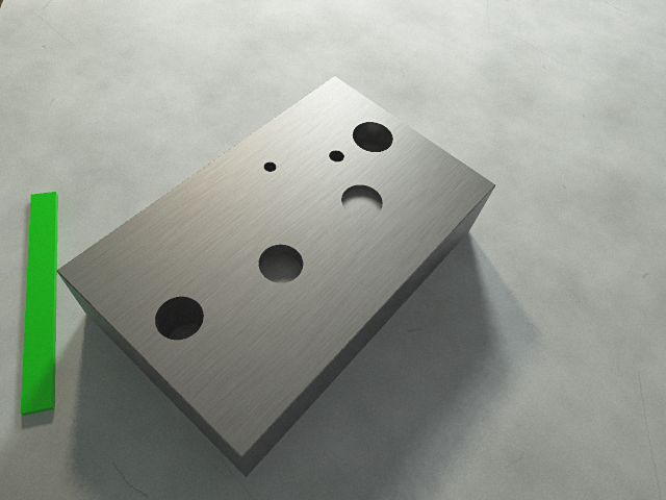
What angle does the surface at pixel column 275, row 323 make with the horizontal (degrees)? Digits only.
0
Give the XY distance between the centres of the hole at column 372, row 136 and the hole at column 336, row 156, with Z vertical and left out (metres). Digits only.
0.027
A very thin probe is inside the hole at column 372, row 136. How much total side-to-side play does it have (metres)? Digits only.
0.024
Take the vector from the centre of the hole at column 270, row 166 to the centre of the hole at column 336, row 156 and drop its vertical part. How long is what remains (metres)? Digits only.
0.038
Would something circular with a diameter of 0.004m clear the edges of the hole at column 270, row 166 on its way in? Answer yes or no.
yes
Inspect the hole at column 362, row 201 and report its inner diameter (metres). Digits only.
0.022
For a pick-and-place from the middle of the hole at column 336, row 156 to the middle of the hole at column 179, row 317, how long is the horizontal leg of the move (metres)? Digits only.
0.122
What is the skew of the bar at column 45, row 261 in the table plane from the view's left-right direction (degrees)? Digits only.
76
